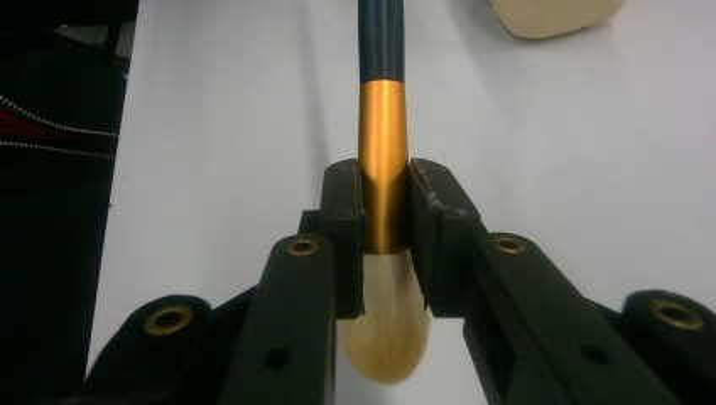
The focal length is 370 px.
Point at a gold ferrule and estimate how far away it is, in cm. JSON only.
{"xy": [380, 124], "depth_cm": 8.9}
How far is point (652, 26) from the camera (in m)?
0.261
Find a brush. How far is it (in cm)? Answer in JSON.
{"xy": [384, 336], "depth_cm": 8.6}
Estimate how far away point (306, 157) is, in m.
0.232
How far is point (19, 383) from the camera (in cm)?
18.5
